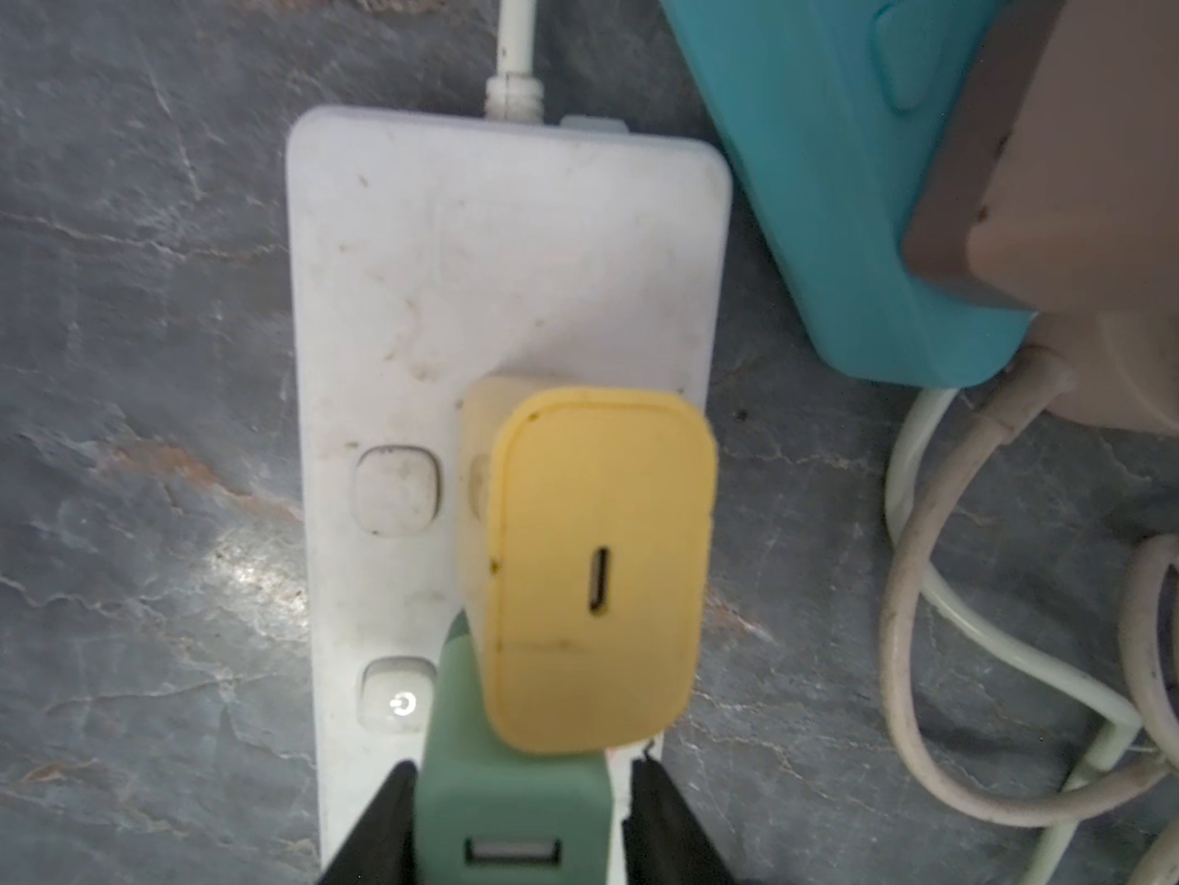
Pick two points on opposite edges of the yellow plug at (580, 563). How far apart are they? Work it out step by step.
True span ≈ 4.4 cm
Edges: (569, 752), (592, 387)
Span in the image = √((592 - 569)² + (752 - 387)²) = 366 px
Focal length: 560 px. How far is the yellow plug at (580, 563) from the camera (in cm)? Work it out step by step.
Distance = focal length · true span / span in the image = 560 · 4.4 / 366 = 6.7 cm
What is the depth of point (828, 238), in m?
0.108
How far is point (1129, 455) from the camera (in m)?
0.156
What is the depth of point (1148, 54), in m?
0.070
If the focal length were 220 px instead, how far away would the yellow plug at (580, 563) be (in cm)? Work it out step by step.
Distance = focal length · true span / span in the image = 220 · 4.4 / 366 = 2.6 cm
